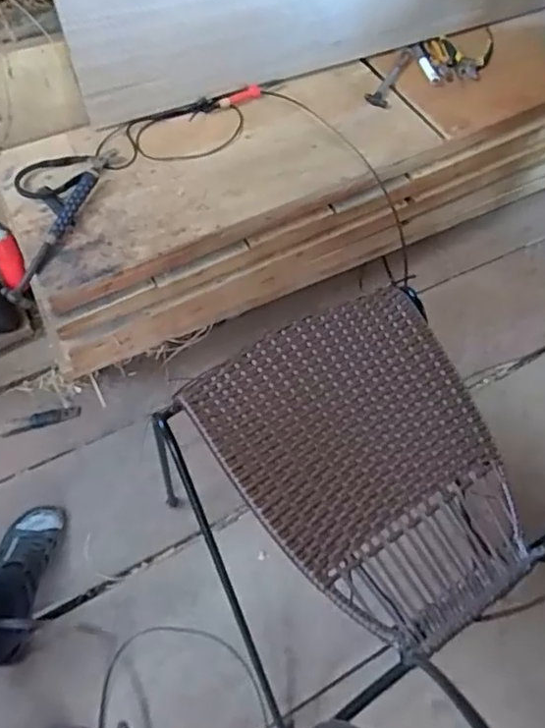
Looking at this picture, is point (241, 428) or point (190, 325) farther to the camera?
point (190, 325)

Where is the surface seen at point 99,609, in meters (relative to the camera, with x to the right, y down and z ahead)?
(-0.300, 0.404, 1.125)

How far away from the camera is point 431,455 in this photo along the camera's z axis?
0.807 meters

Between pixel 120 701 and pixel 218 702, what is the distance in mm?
157

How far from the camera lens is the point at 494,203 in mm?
1597

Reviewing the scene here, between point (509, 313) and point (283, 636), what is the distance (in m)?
0.922

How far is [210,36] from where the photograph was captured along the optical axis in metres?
1.196

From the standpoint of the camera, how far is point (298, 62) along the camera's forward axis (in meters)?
1.345

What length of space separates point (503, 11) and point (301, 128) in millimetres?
784

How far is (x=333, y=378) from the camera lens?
83.3 cm

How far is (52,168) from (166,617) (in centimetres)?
87.1

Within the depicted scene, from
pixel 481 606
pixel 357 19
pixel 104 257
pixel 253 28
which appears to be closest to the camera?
pixel 481 606

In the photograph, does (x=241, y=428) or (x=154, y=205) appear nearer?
(x=241, y=428)

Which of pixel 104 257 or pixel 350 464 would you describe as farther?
pixel 104 257

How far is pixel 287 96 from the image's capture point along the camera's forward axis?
52.19 inches

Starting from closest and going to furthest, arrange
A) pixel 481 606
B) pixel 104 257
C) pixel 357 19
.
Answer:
pixel 481 606, pixel 104 257, pixel 357 19

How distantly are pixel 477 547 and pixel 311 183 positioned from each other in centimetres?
78.5

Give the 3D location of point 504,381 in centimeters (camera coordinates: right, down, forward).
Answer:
(54.5, 1.9, 140.5)

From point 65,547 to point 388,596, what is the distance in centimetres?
69.1

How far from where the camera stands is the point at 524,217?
65.13 inches

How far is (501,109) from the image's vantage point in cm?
137.2

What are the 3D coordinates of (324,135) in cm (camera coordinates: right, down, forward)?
(12.0, -53.4, 126.1)

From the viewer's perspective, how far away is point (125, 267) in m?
1.089
